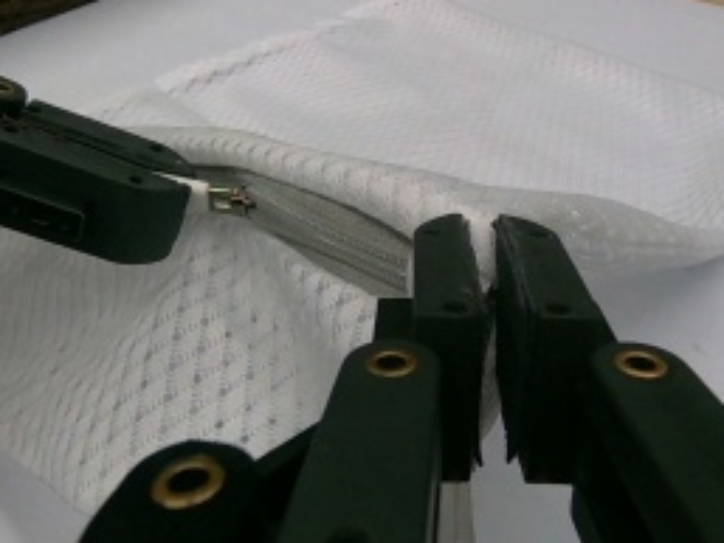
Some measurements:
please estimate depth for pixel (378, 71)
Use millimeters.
roughly 337 millimeters
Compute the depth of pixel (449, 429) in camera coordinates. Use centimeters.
roughly 7.7 centimeters
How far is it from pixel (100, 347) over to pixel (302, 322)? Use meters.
roughly 0.075 meters
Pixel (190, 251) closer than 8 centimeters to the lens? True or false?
false
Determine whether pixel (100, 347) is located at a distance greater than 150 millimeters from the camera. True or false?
true
